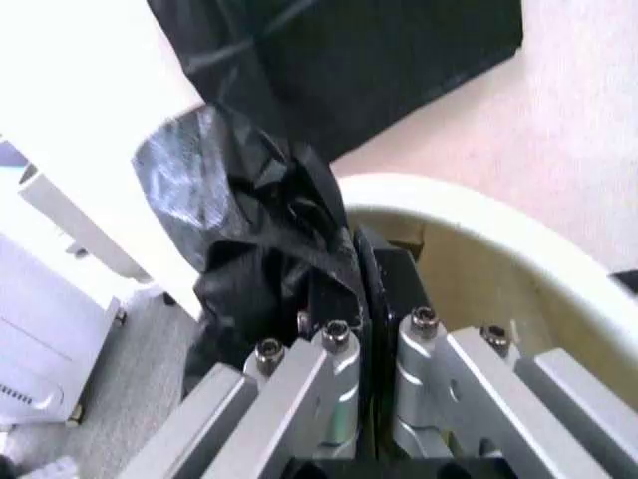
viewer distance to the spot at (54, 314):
102.2 cm
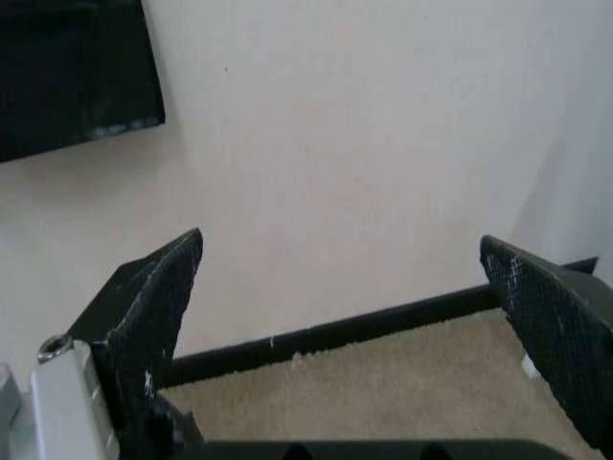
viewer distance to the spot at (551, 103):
52.6 cm
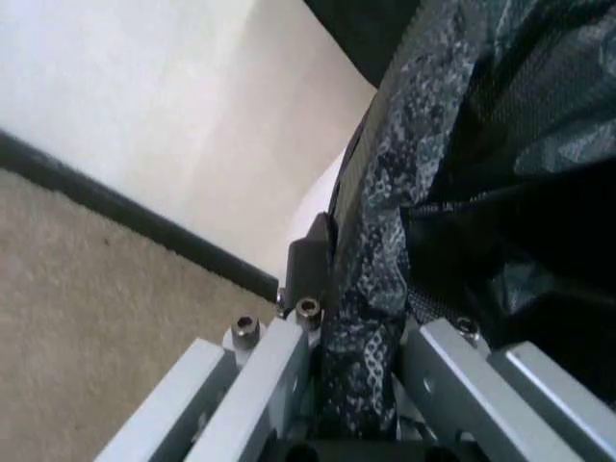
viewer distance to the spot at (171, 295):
51.6 cm
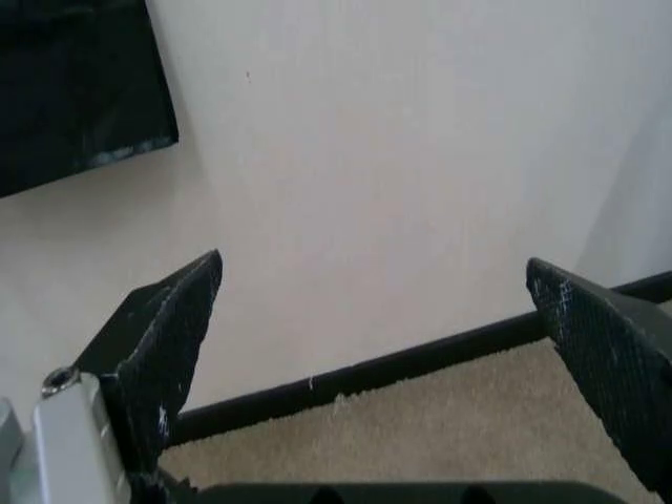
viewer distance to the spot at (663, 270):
63.7 cm
